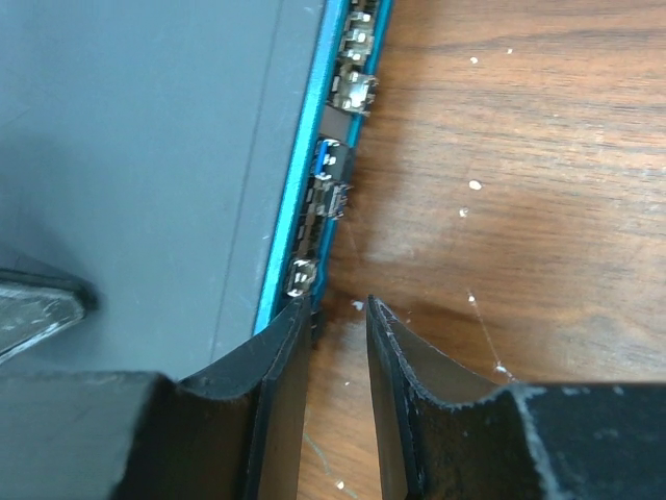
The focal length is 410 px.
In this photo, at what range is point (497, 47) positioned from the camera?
140 millimetres

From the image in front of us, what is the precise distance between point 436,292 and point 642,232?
2.73 inches

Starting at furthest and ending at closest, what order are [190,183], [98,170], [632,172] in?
[98,170]
[190,183]
[632,172]

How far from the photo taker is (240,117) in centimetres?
13.7

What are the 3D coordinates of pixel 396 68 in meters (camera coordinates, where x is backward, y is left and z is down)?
(-0.155, -0.021, -0.072)

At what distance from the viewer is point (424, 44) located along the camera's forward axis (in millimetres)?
150

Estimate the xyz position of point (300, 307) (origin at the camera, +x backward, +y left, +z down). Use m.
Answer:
(-0.130, 0.013, 0.016)

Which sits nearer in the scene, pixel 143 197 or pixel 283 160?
pixel 283 160

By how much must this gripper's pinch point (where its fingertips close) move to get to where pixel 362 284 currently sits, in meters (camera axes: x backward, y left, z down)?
(-0.022, -0.010, -0.006)

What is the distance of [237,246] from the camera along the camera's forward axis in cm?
14.4

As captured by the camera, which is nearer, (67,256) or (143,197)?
(143,197)

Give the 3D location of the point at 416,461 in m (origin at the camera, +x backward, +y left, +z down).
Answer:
(-0.061, -0.011, 0.031)

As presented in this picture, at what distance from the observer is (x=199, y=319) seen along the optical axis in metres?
0.15

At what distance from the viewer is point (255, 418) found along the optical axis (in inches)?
2.32

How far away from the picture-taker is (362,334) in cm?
17.4

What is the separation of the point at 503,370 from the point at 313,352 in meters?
0.08

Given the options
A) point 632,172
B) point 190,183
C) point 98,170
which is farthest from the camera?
point 98,170

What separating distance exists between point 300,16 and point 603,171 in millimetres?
108

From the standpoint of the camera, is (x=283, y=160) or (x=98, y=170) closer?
(x=283, y=160)

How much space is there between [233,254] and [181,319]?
3.8 centimetres

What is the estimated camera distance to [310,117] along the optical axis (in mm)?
127

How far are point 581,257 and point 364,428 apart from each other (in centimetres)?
11.1

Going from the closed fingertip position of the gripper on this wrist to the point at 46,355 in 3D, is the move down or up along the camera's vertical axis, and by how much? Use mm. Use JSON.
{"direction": "down", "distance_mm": 31}

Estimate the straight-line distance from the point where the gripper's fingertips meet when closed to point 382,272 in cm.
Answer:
2.8

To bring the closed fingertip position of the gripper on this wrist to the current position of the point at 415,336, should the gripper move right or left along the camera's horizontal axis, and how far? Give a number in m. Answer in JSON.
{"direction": "right", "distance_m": 0.020}

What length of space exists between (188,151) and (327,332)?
93 mm

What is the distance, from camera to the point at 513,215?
14.4 cm
